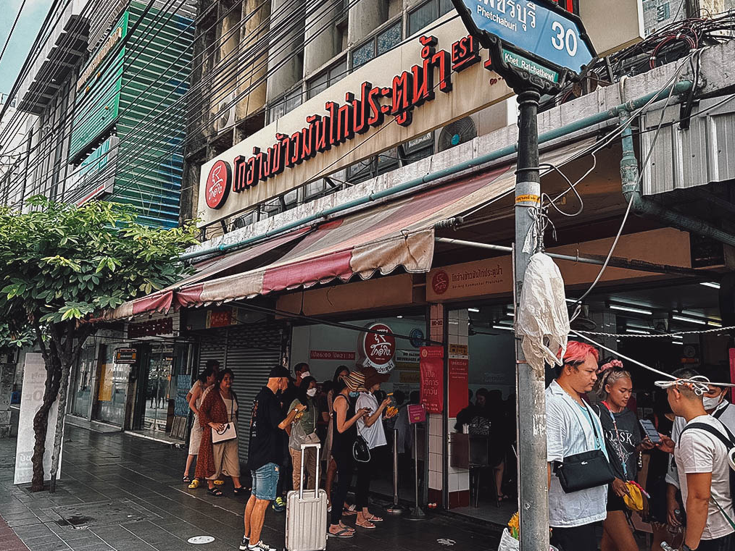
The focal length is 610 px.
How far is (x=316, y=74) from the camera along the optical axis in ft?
43.7

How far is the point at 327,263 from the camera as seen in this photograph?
5056 mm

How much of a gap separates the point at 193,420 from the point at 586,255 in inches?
307

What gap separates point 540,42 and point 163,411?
17.2 metres

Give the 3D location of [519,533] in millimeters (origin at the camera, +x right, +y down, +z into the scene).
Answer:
(859, 1455, 3471)

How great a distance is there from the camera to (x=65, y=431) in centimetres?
1844

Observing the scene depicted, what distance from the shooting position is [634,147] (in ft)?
15.9

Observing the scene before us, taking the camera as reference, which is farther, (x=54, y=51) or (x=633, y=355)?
(x=54, y=51)

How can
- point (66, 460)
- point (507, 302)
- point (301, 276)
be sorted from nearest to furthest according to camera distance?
1. point (301, 276)
2. point (507, 302)
3. point (66, 460)

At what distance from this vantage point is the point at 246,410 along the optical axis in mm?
13624

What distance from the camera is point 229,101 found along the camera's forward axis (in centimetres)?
1708

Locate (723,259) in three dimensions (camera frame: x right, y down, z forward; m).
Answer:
(3.30, -0.15, 5.56)

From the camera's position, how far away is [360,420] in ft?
25.4

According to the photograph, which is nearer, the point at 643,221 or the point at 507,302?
the point at 643,221

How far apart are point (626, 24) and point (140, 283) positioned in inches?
302

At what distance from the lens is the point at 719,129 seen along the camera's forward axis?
4185 mm

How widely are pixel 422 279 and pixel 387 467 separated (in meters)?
4.69

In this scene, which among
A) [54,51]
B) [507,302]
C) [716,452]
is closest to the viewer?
[716,452]

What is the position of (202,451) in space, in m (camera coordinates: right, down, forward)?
(-2.75, 2.94, 10.40)

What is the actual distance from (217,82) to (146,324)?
6522 mm

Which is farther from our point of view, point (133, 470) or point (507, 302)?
point (133, 470)

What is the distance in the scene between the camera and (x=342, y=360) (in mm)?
12985

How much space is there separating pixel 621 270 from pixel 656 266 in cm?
123
